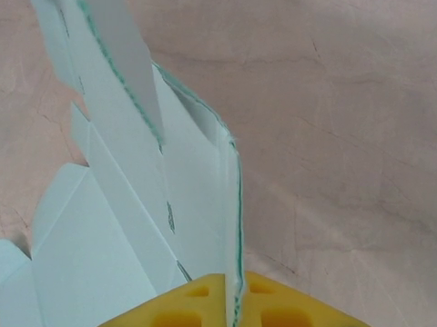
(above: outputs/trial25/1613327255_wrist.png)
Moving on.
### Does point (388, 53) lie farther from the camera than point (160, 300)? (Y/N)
Y

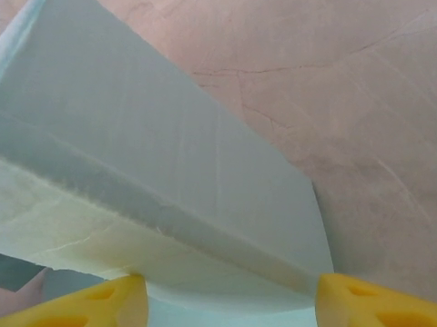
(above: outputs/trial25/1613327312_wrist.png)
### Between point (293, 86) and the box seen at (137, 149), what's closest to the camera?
the box seen at (137, 149)

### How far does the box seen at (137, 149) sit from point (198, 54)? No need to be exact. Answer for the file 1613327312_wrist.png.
approx. 13 cm

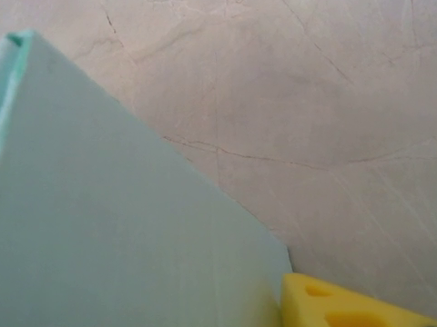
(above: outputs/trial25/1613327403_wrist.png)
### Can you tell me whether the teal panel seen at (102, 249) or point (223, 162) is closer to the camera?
the teal panel seen at (102, 249)

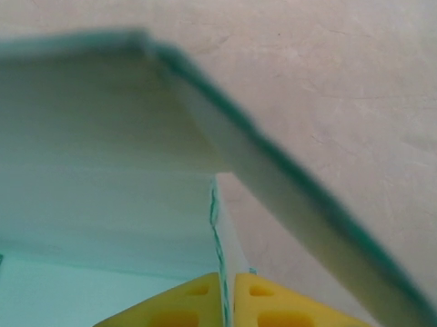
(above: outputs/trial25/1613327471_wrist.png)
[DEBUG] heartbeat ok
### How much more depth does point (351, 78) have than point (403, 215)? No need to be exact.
approx. 5 cm

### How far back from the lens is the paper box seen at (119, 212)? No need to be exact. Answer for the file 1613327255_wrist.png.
approx. 27 cm

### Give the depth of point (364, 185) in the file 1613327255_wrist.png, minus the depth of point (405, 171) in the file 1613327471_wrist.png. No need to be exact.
5 cm

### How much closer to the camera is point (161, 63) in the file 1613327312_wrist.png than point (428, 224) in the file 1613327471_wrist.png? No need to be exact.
12 cm

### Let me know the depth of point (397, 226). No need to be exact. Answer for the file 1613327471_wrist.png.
approx. 21 cm

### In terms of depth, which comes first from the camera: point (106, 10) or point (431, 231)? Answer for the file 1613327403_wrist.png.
point (431, 231)

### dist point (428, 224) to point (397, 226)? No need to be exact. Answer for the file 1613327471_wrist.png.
approx. 2 cm

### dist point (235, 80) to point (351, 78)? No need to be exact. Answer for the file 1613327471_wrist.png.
approx. 9 cm

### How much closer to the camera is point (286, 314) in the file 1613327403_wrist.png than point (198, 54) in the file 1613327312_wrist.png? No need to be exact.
11 cm

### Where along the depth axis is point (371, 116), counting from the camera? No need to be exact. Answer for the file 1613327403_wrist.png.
approx. 12 cm

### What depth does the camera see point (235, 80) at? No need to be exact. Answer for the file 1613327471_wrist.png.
approx. 27 cm

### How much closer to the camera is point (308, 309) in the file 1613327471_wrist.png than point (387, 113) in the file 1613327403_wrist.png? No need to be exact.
5 cm

